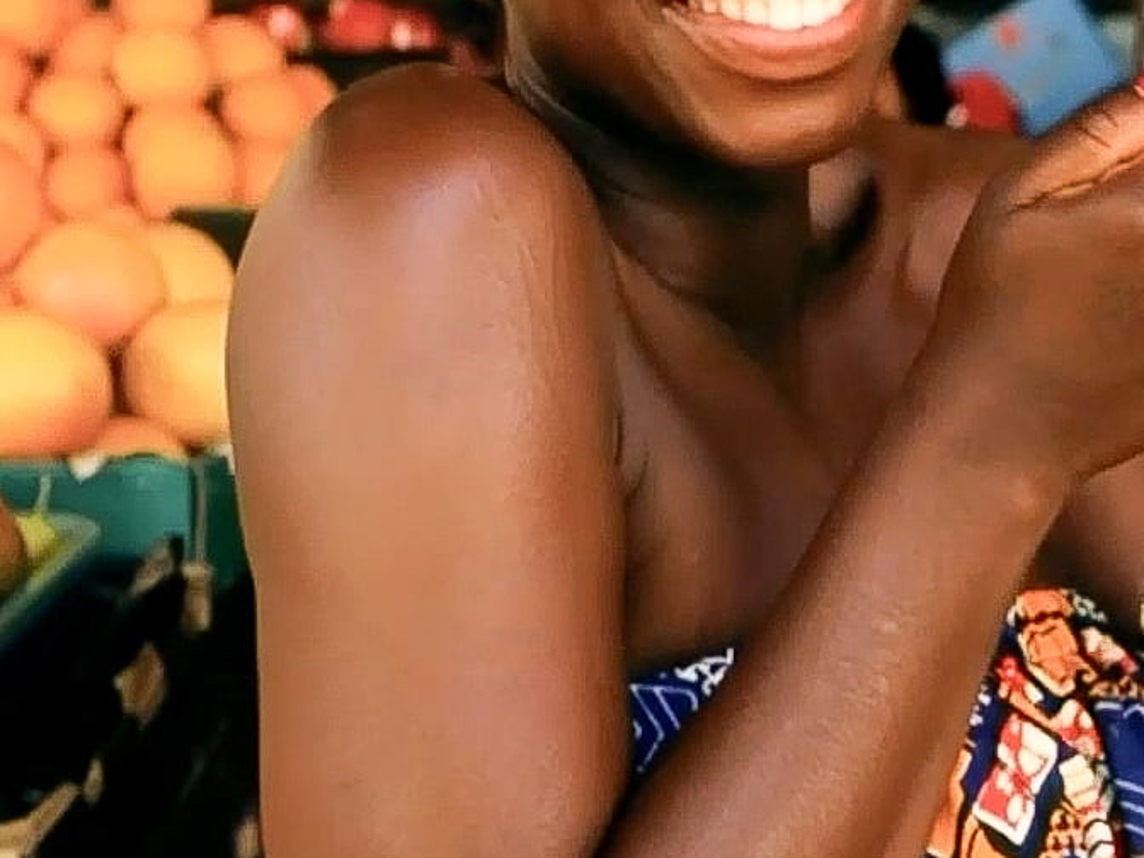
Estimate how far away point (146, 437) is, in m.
3.668
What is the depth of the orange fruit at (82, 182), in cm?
418.8
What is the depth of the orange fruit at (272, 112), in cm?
467.2
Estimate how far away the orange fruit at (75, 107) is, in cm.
438.3
